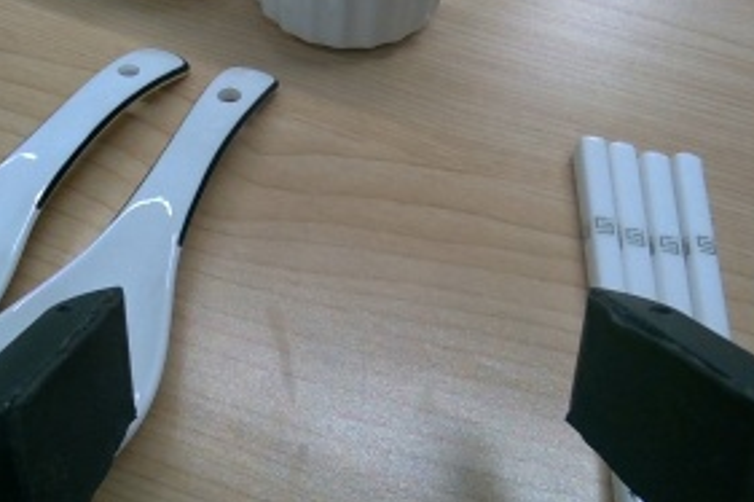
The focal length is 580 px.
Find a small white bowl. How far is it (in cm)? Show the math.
Location: (350, 6)
Edge pixels: (261, 6), (436, 6)
Span in the image = 436 - 261 = 175 px
True span ~ 5.4 cm
Depth = focal length * true span / span in the image = 580 * 5.4 / 175 = 17.9 cm
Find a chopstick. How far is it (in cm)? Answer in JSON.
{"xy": [645, 213], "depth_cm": 14.8}
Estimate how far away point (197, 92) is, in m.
0.18
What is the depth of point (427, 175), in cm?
16.1
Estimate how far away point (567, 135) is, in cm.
16.8
